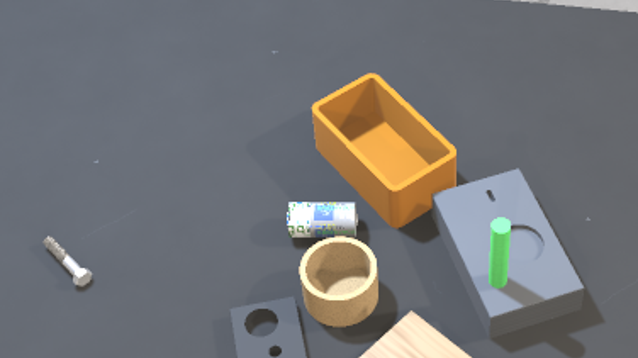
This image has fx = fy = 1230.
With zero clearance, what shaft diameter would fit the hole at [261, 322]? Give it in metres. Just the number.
0.024

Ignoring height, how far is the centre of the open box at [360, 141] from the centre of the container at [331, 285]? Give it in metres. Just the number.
0.124

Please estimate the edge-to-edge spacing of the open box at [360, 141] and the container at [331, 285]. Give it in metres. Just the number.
0.044

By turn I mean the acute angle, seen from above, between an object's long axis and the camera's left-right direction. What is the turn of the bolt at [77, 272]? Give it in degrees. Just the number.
49

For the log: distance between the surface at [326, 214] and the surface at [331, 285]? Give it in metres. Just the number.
0.054

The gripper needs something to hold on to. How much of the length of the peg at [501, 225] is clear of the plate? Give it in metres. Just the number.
0.064

